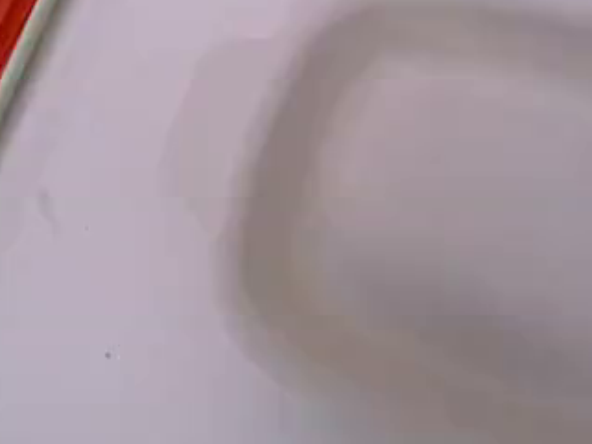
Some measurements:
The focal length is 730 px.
Please report the distance between the lens and point x=323, y=41. Roughly is fine. Tell me briefly.
Answer:
Judging by eye, point x=323, y=41 is 27 cm from the camera.
Find a white empty dish. Give the pixel, then the depth in centimeters. Answer 'none' if you can't see it.
Answer:
x=517, y=203, 25 cm
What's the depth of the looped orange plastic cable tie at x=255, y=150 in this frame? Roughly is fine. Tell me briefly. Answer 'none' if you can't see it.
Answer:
none
